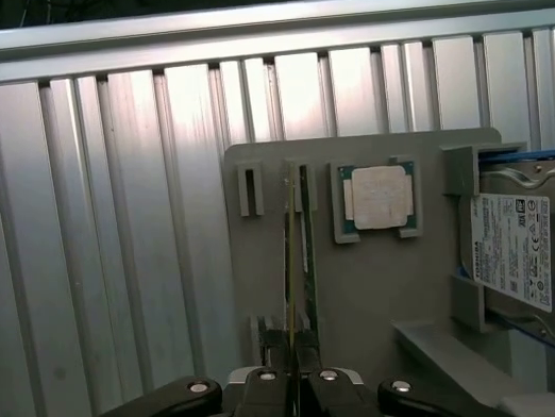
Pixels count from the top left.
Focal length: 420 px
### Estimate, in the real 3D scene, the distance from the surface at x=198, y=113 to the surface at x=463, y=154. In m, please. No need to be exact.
0.19

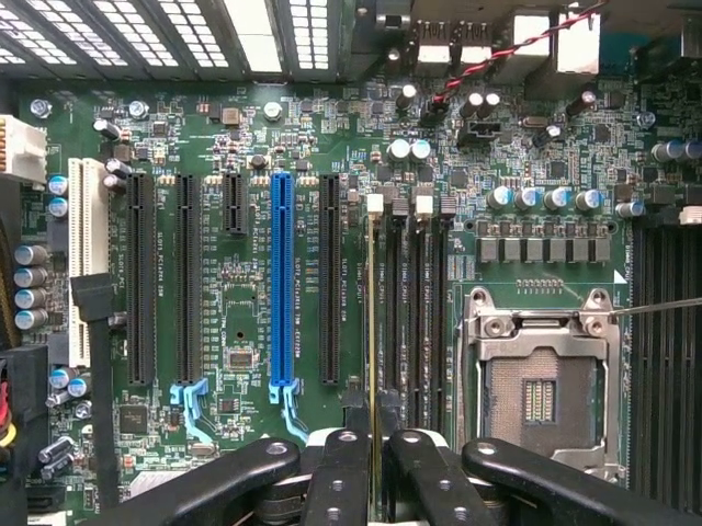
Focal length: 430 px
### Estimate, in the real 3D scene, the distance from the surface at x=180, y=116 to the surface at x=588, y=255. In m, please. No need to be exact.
0.19

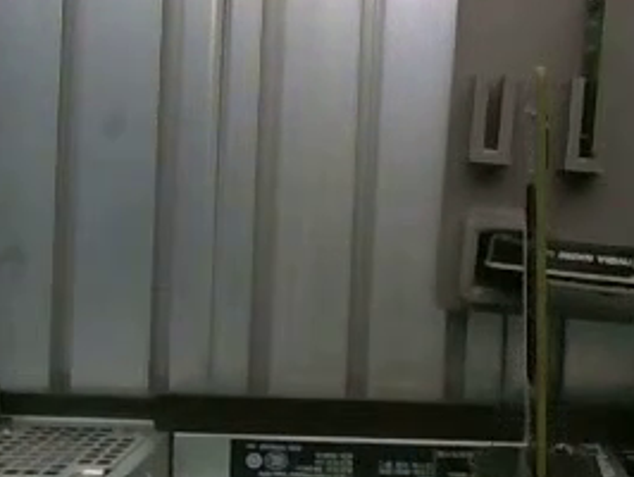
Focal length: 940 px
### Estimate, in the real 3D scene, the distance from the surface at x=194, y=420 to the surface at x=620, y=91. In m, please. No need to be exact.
0.21

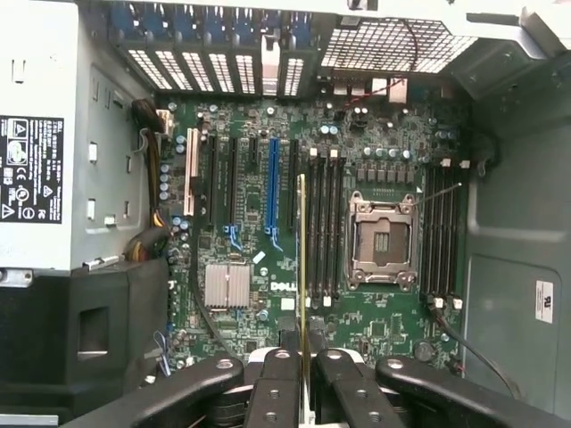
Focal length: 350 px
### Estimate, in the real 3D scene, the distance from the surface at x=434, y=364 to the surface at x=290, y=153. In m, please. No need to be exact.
0.27

